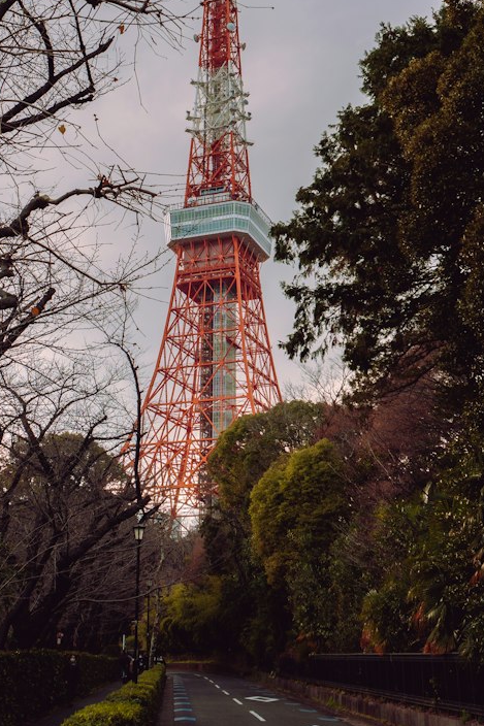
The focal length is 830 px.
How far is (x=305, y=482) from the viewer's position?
29.8 m

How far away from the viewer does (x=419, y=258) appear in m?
11.5

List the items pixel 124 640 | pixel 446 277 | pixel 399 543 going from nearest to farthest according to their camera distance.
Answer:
1. pixel 446 277
2. pixel 399 543
3. pixel 124 640

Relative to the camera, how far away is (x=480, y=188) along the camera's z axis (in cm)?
1038

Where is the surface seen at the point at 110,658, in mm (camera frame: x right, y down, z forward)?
(-6475, 14322, 42693)

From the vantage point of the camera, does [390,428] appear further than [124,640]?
No

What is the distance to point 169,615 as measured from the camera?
61.8 metres

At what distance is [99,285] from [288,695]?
2811cm

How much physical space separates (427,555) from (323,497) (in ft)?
44.0

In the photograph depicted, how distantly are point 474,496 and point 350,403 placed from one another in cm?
303

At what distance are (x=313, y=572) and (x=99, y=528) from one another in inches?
432

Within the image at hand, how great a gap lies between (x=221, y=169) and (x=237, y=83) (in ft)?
26.1

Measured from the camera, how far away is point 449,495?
15.1 meters

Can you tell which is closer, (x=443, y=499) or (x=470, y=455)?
(x=470, y=455)

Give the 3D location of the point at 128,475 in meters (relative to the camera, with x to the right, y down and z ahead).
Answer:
(-3.46, 3.34, 25.74)

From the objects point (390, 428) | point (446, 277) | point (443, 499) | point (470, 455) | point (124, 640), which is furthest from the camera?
point (124, 640)

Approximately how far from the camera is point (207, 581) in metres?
53.3

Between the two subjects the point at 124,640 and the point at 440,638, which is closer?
the point at 440,638

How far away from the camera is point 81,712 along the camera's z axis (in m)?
11.5

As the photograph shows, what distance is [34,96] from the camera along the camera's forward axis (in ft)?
17.9

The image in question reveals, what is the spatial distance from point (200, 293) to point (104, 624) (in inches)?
1272

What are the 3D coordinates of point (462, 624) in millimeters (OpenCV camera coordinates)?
(3737, 4366, 14828)

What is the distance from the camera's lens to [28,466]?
21.4 m
